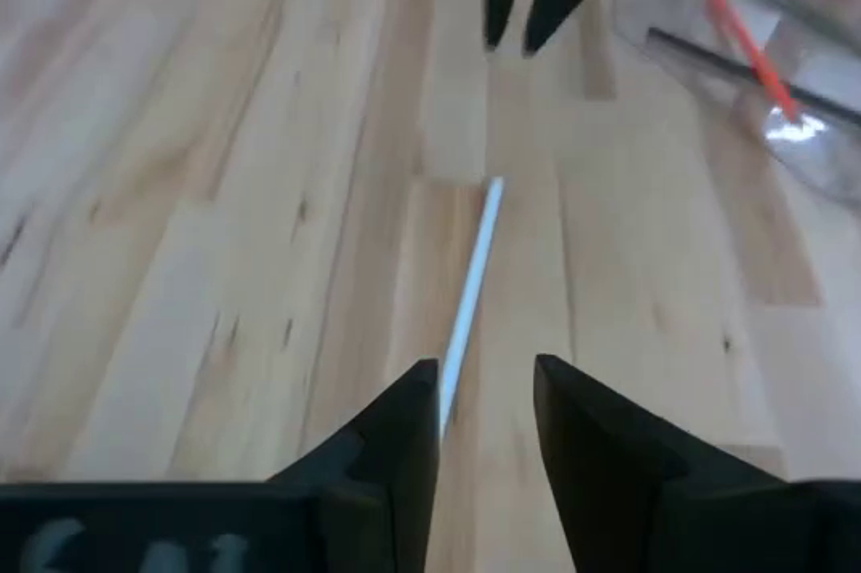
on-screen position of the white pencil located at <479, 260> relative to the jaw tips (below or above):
above
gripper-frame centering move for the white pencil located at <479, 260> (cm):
right: 1.3, down: 2.6
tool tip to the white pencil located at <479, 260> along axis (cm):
17.1
